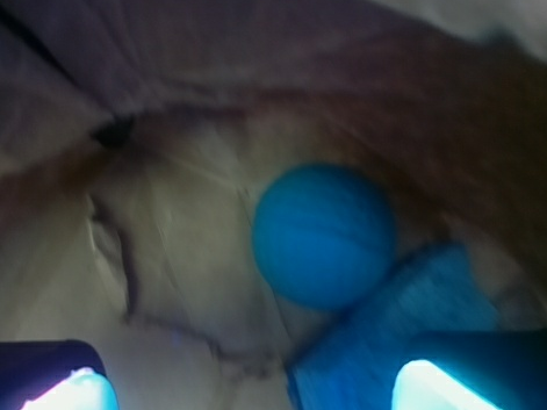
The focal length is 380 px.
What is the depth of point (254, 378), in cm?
11.6
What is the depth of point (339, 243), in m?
0.099
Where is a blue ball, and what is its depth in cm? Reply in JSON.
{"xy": [323, 229], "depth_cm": 10.0}
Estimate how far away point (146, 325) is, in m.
0.116
